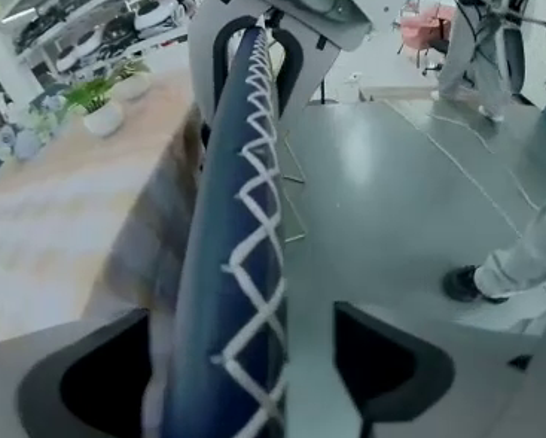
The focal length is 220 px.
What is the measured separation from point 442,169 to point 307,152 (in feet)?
2.527

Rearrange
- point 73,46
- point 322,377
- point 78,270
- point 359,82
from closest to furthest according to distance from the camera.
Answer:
1. point 78,270
2. point 322,377
3. point 73,46
4. point 359,82

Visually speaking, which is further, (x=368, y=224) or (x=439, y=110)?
(x=439, y=110)

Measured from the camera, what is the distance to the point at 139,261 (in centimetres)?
18.0

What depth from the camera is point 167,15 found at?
108.5 centimetres

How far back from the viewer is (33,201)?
208mm

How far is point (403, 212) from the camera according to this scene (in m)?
0.983

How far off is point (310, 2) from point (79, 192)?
284 mm

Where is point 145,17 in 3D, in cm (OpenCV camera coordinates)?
(-83.6, -139.6, 103.8)

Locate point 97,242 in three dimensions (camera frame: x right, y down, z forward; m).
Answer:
(-0.145, 0.022, 0.154)

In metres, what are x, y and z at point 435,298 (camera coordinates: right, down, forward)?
(0.607, 0.300, 0.752)

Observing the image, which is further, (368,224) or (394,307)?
(368,224)

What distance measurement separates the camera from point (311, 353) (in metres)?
0.728

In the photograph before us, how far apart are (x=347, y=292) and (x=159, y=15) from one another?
1970mm

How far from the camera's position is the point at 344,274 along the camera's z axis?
2.865ft

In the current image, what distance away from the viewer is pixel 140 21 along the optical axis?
105.0 cm

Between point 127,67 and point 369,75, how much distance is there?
9.811 ft

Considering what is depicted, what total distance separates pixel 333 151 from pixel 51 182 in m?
1.321

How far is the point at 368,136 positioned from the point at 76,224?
1500 mm

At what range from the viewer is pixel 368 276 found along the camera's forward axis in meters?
0.852

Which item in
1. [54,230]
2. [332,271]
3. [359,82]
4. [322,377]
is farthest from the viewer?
[359,82]

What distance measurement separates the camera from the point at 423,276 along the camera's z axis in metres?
0.810

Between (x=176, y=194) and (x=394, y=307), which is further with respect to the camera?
(x=394, y=307)
